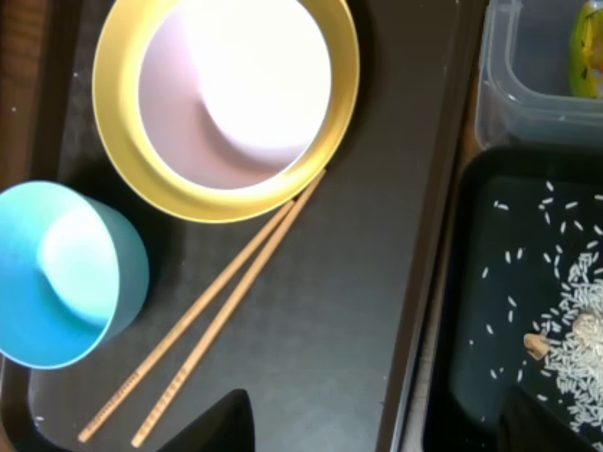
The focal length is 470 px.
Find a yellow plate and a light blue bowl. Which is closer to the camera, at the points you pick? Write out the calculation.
Yellow plate: at (196, 203), depth ~ 31.1 cm
Light blue bowl: at (56, 258), depth ~ 34.6 cm
Compare the depths: 31.1 < 34.6
Closer: yellow plate
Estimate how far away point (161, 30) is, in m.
0.285
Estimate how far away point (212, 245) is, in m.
0.324
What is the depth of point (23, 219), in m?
0.321
